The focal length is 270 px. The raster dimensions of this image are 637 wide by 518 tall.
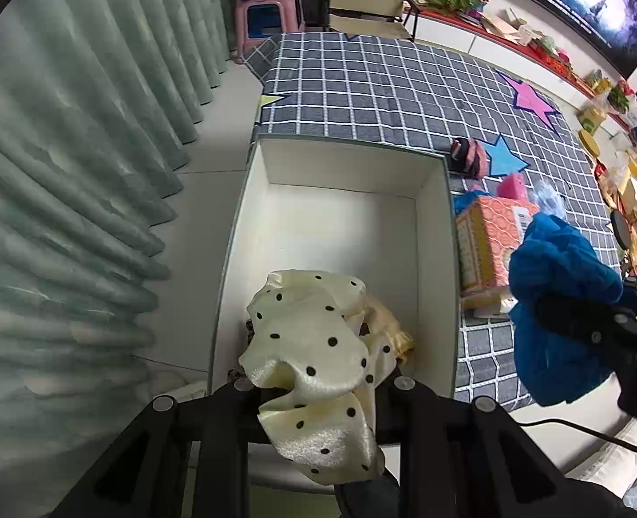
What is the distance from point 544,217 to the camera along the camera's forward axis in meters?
0.101

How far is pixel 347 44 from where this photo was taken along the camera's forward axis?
447 millimetres

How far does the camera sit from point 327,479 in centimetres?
6.3

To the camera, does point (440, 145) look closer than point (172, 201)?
Yes

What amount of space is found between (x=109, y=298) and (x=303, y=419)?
2.619 ft

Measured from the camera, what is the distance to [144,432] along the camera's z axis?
0.169ft

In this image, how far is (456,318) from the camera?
20.5 cm

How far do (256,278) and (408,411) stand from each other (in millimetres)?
256

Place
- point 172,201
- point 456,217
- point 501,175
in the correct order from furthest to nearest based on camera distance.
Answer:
point 172,201 > point 501,175 > point 456,217

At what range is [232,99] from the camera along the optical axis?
1.104 metres

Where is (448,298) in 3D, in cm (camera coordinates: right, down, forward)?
(11.7, 3.5, 22.5)

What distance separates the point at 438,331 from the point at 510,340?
6.47 inches

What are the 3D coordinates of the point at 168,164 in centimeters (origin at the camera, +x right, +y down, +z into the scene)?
(-58.1, -36.9, 89.8)

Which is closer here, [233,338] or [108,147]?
[233,338]

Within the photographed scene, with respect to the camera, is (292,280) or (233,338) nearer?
(292,280)

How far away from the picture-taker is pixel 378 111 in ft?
1.283

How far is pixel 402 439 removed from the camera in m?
0.063

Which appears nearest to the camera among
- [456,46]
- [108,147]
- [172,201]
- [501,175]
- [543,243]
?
[543,243]

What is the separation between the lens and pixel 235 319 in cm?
24.4

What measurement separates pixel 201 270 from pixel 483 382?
34.16 inches

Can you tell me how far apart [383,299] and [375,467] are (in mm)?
250

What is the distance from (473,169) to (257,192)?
304mm

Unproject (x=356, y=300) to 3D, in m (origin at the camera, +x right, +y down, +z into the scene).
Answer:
(0.014, 0.016, 0.101)
